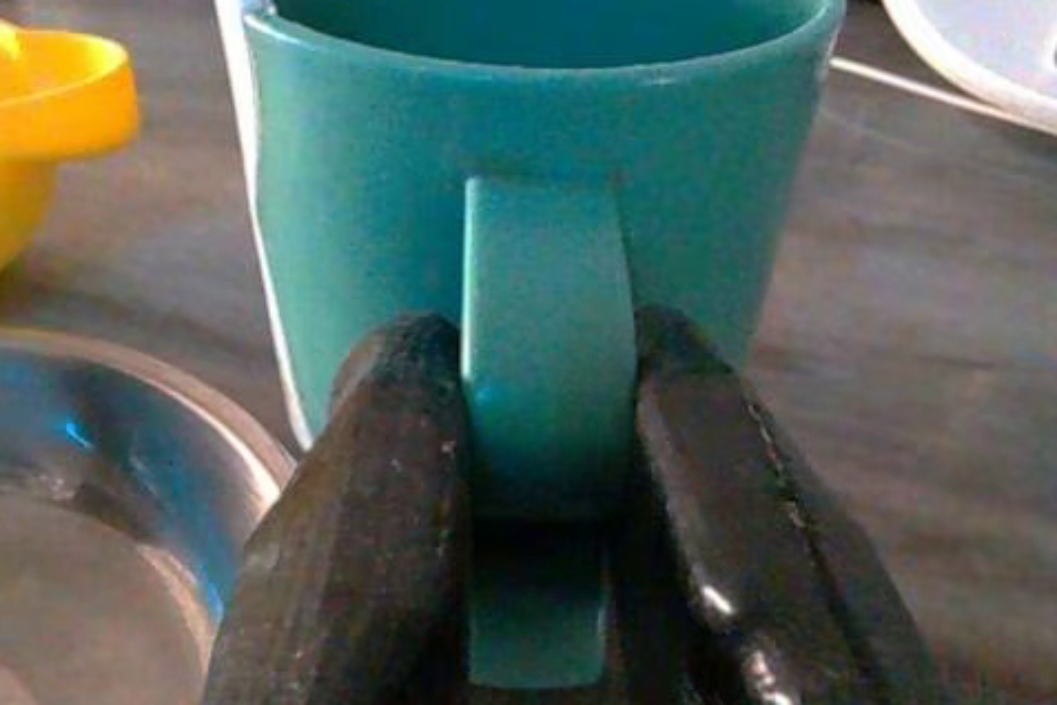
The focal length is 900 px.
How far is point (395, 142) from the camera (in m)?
0.093
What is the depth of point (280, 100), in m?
0.103
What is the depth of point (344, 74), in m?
0.092
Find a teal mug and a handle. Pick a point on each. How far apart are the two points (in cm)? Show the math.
Teal mug: pixel (524, 118), depth ≈ 8.8 cm
Handle: pixel (548, 315), depth ≈ 7.7 cm
Gap in the image plane ≈ 1.9 cm
Depth gap = 8.8 − 7.7 = 1.1 cm
Total distance = √(gap in the image plane² + depth gap²) = √(1.9² + 1.1²) = 2.2 cm
